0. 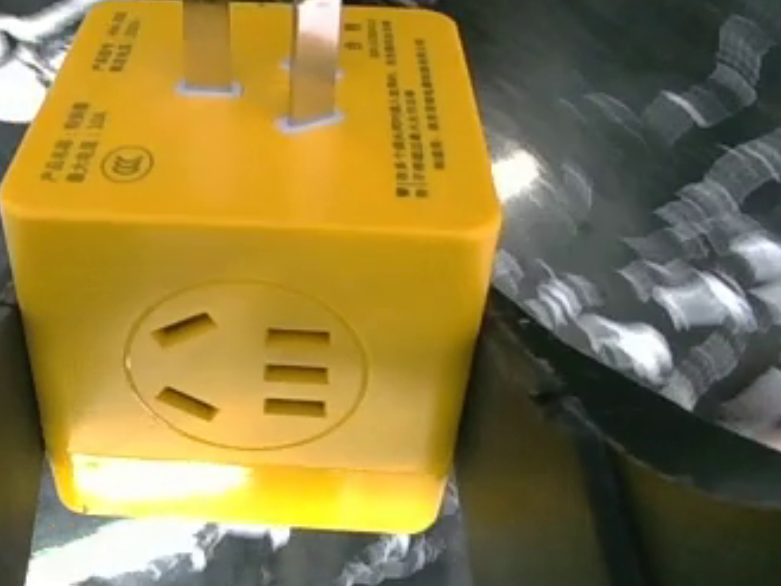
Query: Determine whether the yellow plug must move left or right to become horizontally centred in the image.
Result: right
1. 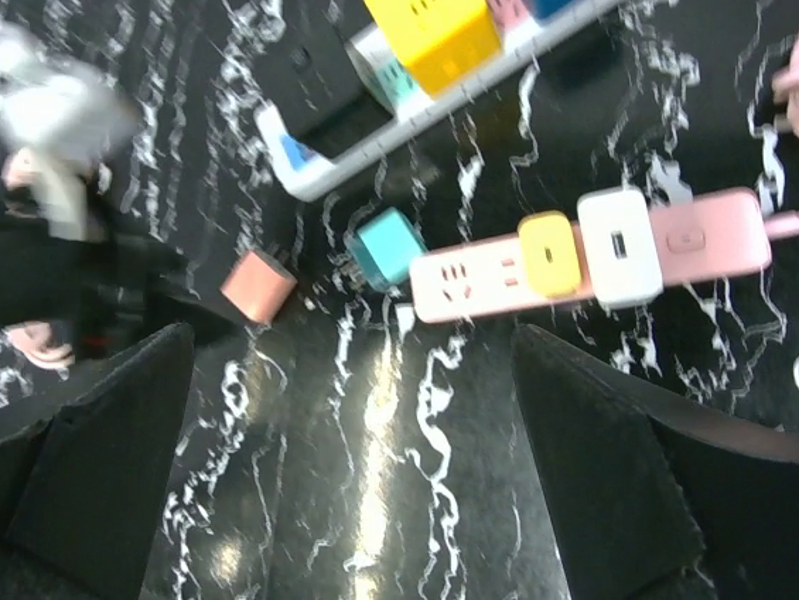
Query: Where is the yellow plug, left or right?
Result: right
